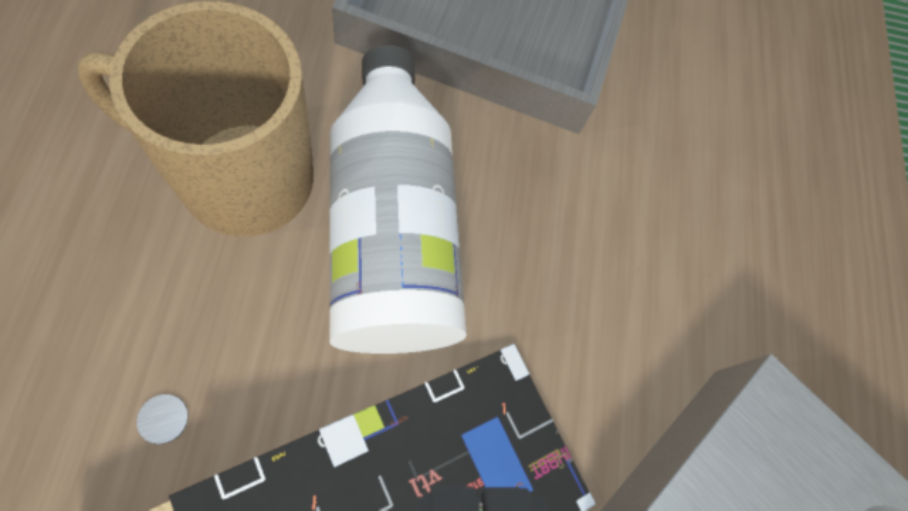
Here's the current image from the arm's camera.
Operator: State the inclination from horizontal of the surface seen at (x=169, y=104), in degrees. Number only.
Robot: 89
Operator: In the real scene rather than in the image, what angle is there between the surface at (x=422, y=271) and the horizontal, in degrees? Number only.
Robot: 18
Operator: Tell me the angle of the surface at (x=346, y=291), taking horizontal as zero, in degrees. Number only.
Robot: 48
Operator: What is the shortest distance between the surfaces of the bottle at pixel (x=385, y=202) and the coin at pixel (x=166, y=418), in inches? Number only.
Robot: 3.1
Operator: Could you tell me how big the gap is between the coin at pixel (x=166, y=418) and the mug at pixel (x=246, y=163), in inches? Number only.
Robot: 3.5
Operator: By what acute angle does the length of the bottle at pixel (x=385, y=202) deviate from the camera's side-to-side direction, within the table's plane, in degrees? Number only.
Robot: 86
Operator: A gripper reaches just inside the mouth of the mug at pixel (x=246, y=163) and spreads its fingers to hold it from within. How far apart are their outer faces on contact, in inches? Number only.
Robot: 2.7
